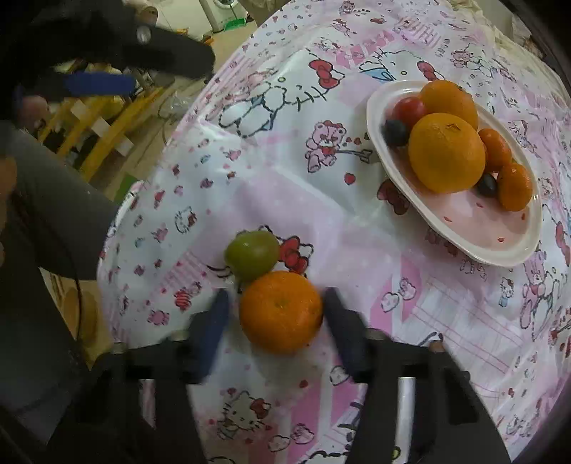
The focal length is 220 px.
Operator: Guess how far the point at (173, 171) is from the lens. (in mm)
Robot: 161 mm
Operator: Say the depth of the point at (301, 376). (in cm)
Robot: 10.8 cm
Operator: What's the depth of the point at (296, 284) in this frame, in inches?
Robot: 4.3 in
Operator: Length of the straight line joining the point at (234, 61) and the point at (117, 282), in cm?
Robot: 32.4 cm
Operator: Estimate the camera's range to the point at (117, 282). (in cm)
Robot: 14.1 cm
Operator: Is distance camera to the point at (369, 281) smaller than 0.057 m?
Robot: No
